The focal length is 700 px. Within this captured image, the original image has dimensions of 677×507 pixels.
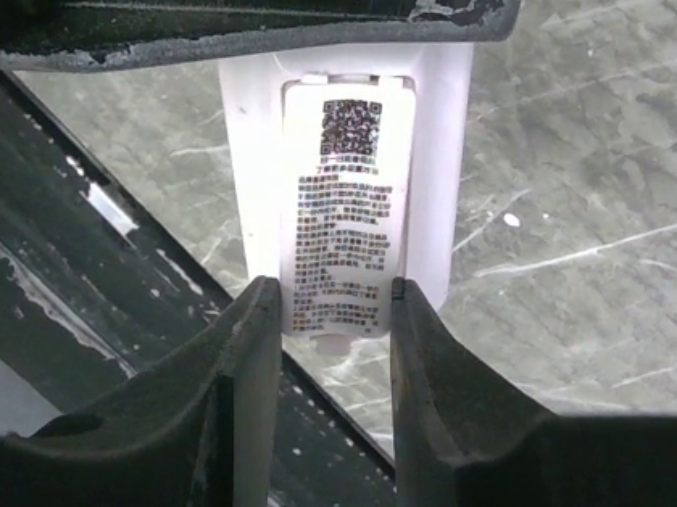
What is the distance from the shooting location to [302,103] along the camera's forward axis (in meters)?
0.134

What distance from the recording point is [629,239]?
319mm

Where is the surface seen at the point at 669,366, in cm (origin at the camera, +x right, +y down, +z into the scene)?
(16.4, 5.6, 34.6)

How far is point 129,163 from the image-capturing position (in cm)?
33.4

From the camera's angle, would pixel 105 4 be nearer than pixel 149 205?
Yes

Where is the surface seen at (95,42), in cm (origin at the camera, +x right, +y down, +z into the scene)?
(-3.4, -2.9, 9.6)

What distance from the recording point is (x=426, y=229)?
14.9 centimetres

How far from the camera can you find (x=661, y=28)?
27.7cm

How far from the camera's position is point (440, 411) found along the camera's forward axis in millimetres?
76

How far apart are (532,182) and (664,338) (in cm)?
10.6

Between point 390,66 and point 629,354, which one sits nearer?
point 390,66

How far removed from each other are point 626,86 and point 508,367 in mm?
150

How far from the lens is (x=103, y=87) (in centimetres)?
31.8

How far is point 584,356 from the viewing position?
34.9 centimetres

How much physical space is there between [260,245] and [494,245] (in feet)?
0.645

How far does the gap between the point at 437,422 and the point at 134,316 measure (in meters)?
0.318

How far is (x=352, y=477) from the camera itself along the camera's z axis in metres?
0.399

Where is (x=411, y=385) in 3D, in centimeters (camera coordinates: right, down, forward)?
(0.9, 1.6, 8.9)

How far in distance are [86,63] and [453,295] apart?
268 millimetres

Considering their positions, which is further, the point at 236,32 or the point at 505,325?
the point at 505,325

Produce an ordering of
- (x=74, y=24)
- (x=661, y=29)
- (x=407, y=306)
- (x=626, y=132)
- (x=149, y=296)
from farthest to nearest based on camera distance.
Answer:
1. (x=149, y=296)
2. (x=626, y=132)
3. (x=661, y=29)
4. (x=407, y=306)
5. (x=74, y=24)

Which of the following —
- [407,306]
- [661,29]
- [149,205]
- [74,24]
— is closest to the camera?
[74,24]

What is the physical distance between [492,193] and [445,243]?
0.575 feet
